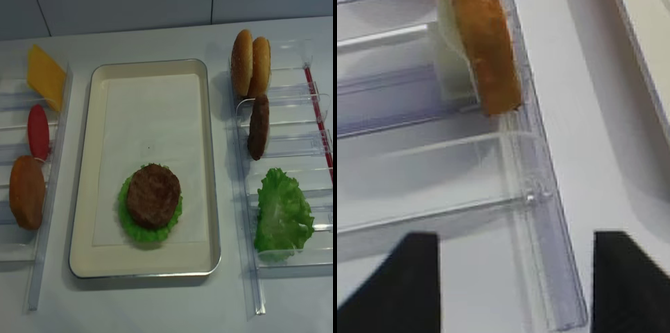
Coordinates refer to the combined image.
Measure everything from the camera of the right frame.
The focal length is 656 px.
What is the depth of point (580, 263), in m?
0.295
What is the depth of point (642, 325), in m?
0.084
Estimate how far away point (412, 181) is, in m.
0.327
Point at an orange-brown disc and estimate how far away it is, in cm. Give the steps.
Location: (479, 11)
Opposite edges: (454, 15), (501, 0)
Span in the image = √((501 - 454)² + (15 - 0)²) = 49 px
Actual span ≈ 2.0 cm
Depth = focal length · actual span / span in the image = 656 · 2.0 / 49 = 26.8 cm
